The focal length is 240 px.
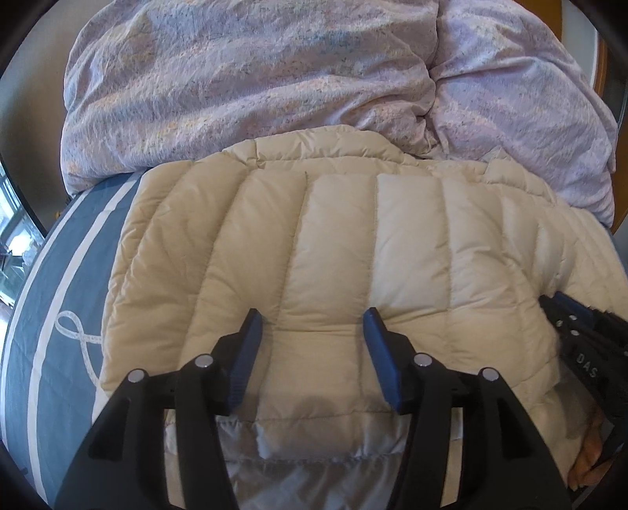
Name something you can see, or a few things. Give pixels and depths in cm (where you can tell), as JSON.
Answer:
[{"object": "lilac duvet", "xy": [255, 79], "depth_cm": 21.4}, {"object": "blue bedsheet", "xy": [51, 275]}]

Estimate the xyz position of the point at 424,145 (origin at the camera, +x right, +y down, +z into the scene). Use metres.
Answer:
(0.142, -0.141, 0.261)

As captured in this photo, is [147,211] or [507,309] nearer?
[507,309]

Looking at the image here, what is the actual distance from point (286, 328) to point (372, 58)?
0.952 feet

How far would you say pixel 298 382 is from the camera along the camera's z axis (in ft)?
0.315

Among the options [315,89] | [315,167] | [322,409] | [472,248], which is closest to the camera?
[322,409]

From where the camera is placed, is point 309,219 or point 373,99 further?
point 373,99

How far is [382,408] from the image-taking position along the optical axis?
0.086 meters

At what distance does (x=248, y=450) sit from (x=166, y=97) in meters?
0.347

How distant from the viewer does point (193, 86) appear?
207mm

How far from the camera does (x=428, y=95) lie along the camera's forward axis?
24.0 cm

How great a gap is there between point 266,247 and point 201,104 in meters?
0.231

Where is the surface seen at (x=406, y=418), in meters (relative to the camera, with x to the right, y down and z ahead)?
(0.040, 0.070, 0.081)

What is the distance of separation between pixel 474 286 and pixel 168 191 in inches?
8.08

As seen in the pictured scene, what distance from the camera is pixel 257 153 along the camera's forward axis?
0.677ft

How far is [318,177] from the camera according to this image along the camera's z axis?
0.176 metres

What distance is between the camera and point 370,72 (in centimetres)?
21.7

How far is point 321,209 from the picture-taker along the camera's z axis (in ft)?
0.499
